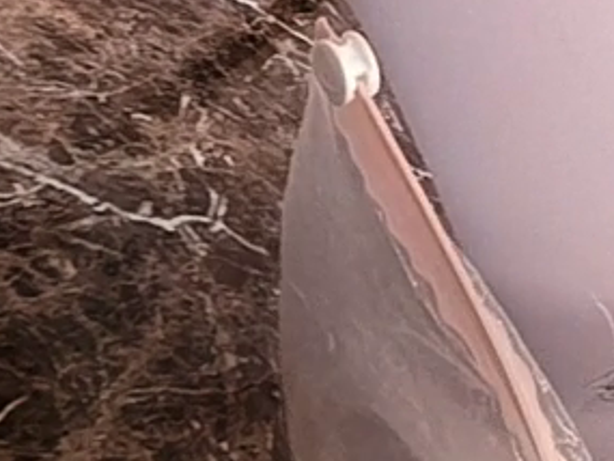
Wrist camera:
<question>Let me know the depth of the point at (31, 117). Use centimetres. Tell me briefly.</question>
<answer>Looks like 36.5 centimeters.</answer>
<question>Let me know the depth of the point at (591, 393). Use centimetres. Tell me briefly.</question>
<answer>Looks like 76.1 centimeters.</answer>
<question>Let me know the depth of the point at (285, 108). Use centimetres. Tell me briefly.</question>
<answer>Looks like 59.5 centimeters.</answer>
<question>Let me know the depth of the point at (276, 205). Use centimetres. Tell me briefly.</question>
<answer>Looks like 51.6 centimeters.</answer>
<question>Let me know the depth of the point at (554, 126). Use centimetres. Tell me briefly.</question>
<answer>Looks like 80.0 centimeters.</answer>
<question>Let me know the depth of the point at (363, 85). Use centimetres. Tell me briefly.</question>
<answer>Looks like 16.6 centimeters.</answer>
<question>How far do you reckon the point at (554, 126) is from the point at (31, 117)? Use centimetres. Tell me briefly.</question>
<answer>60.8 centimeters</answer>
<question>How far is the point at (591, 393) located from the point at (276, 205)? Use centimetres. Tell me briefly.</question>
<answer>I get 45.6 centimeters.</answer>
